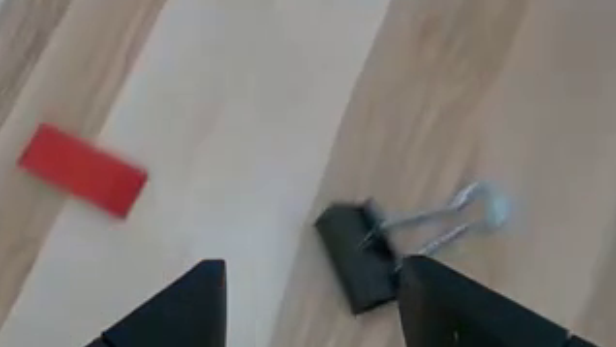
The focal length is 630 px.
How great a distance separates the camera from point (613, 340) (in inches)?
7.46

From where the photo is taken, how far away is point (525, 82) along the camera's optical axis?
0.220 meters

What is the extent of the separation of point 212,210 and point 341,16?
0.290ft

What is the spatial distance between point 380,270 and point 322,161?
0.047 meters

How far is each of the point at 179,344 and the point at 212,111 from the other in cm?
17.2

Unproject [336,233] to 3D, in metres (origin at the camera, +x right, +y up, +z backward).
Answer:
(0.009, -0.019, -0.201)

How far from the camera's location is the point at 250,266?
215 mm

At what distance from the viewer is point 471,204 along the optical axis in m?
0.209

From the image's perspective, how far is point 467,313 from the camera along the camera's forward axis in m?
0.082

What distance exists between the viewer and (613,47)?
219 mm

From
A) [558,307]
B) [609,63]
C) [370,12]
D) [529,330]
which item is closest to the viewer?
[529,330]

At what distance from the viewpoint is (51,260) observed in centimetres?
22.8

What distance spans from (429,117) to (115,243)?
12.1 cm

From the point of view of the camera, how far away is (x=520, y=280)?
199mm

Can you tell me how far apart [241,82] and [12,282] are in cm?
11.5

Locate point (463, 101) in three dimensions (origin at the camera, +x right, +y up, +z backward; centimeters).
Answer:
(5.3, 2.5, -22.1)

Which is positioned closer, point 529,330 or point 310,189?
point 529,330

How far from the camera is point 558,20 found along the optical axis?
8.88 inches

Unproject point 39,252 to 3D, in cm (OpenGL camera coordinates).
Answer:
(-10.1, -3.0, -23.0)

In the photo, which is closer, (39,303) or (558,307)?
(558,307)

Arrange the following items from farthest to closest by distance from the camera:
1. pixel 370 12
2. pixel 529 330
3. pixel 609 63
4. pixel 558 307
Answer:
pixel 370 12, pixel 609 63, pixel 558 307, pixel 529 330

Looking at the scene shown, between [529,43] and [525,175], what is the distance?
49 mm

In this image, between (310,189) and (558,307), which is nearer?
(558,307)
